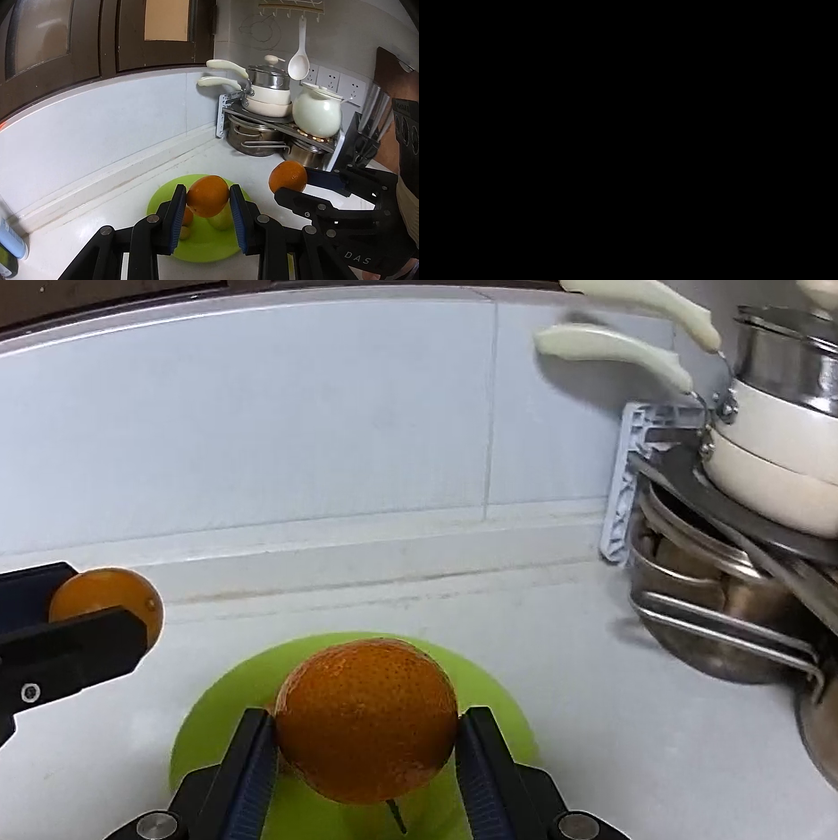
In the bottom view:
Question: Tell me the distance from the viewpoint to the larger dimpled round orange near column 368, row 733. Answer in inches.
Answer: 4.3 inches from the camera.

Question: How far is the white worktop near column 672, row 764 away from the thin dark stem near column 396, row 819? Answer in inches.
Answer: Straight line: 7.8 inches.

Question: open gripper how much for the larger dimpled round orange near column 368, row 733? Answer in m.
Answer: The larger dimpled round orange near column 368, row 733: about 0.039 metres.

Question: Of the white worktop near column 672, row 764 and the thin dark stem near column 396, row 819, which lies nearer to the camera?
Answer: It's the thin dark stem.

